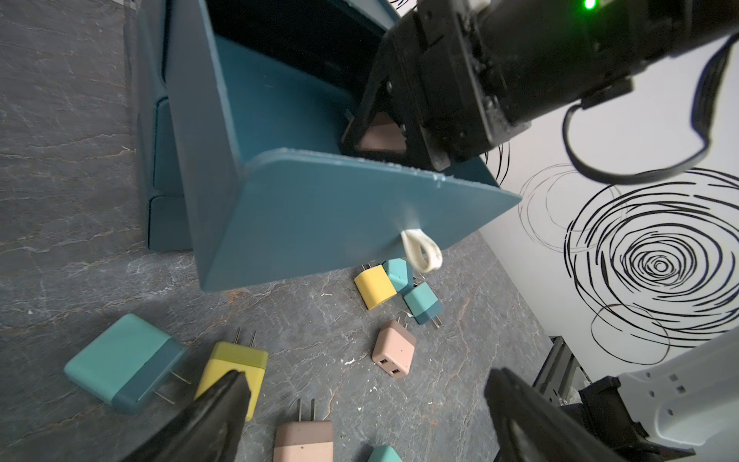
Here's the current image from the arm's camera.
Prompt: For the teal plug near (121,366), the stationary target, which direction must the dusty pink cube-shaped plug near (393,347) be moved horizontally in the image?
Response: Left

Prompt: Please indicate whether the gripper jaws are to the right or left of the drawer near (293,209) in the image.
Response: Right

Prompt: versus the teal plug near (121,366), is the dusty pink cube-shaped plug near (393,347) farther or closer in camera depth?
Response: Farther

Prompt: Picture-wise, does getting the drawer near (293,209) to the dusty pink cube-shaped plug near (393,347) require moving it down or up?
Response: Down

